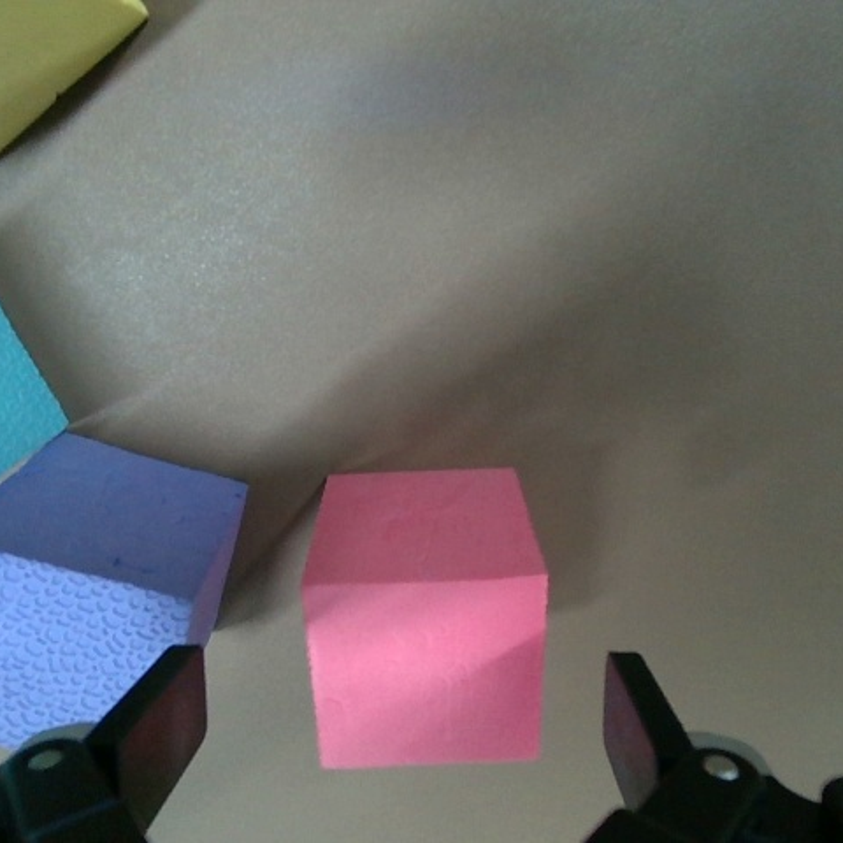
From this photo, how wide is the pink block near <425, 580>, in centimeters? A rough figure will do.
It's about 6 cm across.

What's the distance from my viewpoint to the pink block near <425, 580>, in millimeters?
It's roughly 162 mm from the lens.

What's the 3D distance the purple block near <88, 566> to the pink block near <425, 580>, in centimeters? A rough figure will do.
They're about 8 cm apart.

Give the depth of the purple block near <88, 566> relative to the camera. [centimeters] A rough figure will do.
Roughly 16 cm from the viewpoint.

